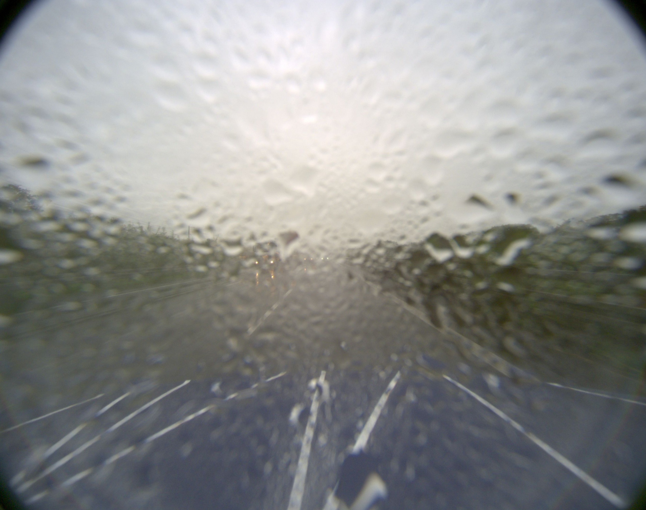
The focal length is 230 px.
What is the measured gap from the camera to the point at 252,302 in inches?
321

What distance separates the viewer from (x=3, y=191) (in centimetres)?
5531

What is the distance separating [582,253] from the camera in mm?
6686

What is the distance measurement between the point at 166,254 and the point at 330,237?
88.1 ft

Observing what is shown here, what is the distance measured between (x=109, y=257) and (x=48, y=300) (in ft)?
33.5

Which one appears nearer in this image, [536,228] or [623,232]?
[623,232]

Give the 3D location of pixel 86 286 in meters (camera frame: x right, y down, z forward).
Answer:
(-13.10, 1.63, 12.48)

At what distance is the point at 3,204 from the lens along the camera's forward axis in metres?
56.2

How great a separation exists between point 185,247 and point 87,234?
35.0ft

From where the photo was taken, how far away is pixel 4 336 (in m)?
5.10

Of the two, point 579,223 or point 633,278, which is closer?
point 633,278

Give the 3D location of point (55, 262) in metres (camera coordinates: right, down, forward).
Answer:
(-17.05, 0.34, 14.37)

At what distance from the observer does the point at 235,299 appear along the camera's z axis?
851cm

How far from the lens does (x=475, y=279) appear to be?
20.9 feet

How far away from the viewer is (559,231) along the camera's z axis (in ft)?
102

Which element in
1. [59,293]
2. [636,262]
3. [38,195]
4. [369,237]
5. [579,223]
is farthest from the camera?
[38,195]

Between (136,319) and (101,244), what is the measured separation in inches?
710

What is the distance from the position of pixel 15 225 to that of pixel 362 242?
2297 centimetres

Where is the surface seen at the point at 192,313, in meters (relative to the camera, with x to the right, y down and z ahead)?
(-3.91, 1.65, 6.76)

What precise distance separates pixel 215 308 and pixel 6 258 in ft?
47.8

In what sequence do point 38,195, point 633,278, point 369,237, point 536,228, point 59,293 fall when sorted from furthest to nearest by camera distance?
point 38,195 > point 536,228 > point 59,293 > point 633,278 > point 369,237

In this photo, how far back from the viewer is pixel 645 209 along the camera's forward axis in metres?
22.0

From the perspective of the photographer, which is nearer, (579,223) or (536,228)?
(579,223)
